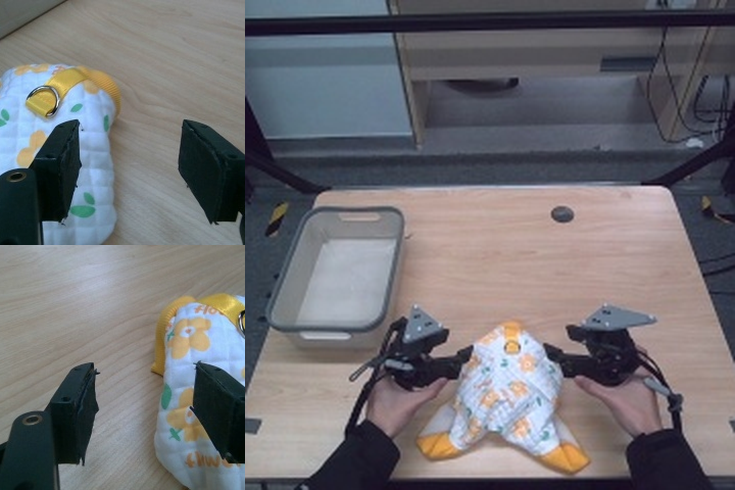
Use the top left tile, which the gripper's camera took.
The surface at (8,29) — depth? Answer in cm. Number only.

30.2

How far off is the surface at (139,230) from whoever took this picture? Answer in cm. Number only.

14.7

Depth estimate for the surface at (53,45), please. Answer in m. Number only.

0.283

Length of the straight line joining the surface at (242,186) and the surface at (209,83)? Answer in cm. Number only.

16.6

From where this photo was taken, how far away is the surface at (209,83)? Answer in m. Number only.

0.219

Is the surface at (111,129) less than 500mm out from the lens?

yep

